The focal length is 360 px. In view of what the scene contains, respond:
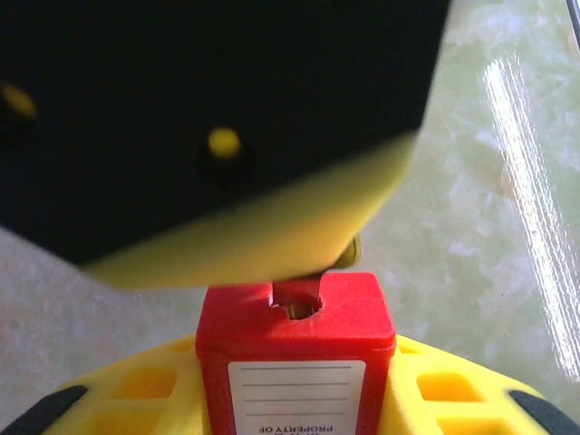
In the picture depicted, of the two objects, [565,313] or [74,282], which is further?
[74,282]

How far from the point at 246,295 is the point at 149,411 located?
1.10 inches

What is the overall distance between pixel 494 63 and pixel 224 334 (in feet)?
0.995

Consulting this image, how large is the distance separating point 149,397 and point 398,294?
9.58 inches

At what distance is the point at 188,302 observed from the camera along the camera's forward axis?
1.074 feet

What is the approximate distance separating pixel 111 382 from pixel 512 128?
0.998 feet

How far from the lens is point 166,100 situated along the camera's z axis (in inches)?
1.06

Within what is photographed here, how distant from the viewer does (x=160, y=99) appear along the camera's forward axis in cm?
2.7

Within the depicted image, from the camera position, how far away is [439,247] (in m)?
0.279

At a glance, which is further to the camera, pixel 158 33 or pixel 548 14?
pixel 548 14

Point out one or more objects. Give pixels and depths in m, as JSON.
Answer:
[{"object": "red padlock", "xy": [294, 348], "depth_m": 0.066}, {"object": "white label", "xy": [296, 394], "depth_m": 0.072}, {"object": "keyhole", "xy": [304, 307], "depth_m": 0.073}]

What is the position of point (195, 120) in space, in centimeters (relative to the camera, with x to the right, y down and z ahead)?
(-0.7, -0.8, 2.8)

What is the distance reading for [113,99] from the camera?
26mm

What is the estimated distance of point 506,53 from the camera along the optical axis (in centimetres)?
27.2

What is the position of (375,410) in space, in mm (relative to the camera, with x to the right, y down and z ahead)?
(18, 40, 73)

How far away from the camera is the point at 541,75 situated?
0.266m

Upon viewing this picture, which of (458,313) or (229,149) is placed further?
(458,313)

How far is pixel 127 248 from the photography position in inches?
1.29
